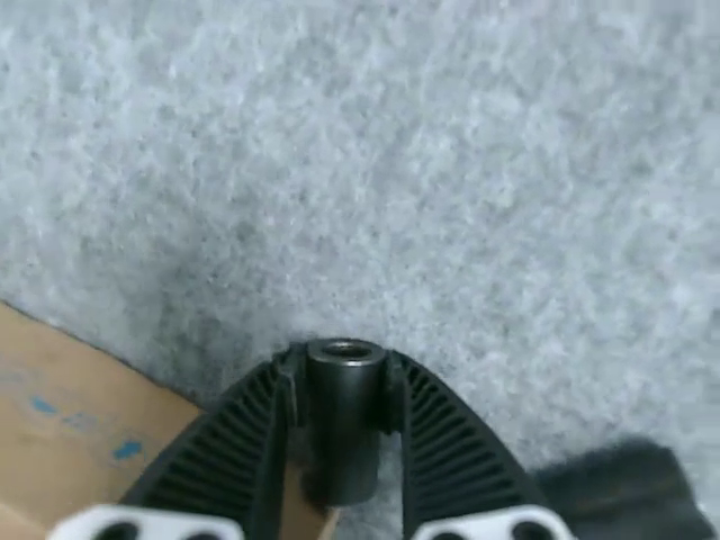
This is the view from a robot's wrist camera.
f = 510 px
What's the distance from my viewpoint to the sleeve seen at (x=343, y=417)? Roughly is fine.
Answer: Around 121 mm.
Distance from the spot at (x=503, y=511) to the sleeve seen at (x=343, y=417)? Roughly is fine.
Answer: Around 49 mm.
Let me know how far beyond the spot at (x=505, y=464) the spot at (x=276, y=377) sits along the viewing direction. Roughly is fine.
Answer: Around 24 mm.
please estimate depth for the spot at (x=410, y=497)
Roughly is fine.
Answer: Around 85 mm.
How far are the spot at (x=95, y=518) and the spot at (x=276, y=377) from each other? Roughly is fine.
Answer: Around 46 mm.
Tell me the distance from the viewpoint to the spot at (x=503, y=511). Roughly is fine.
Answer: Around 80 mm.
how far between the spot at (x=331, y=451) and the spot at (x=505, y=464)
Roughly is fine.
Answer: Around 50 mm.
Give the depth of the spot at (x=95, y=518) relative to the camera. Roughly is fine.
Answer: Around 75 mm.
